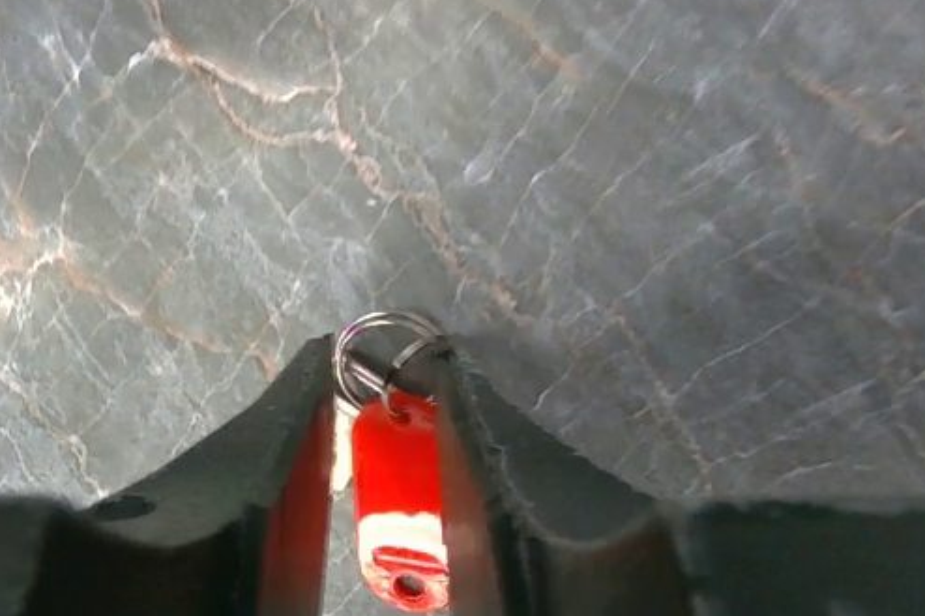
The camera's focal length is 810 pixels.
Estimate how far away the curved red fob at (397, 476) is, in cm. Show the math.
True size ≈ 4.1 cm
Edge pixels: (392, 394), (405, 609)
Apparent size = √((405 − 392)² + (609 − 394)²) = 215 px
Distance = focal length × true size ÷ apparent size = 810 × 4.1 ÷ 215 = 15.4 cm
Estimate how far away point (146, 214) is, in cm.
17.0
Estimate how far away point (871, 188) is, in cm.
13.5
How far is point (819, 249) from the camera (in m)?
0.139
